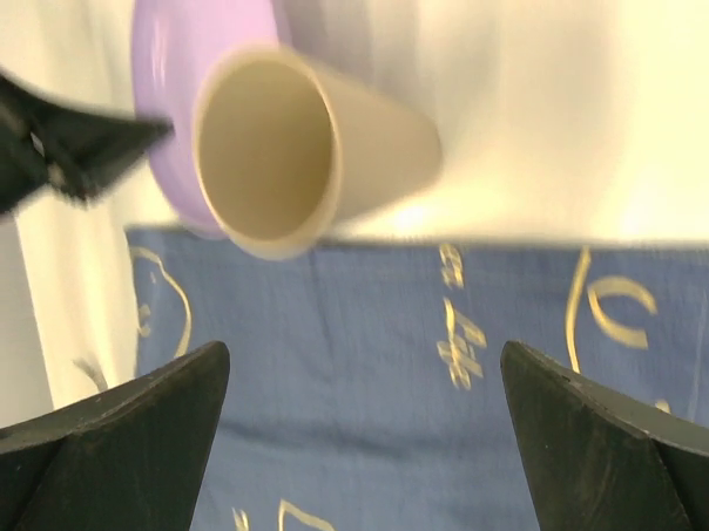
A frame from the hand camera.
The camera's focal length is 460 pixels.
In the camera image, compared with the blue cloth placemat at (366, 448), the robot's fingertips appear higher.
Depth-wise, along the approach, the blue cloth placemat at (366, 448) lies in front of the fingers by 0.056 meters.
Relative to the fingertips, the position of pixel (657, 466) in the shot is lower.
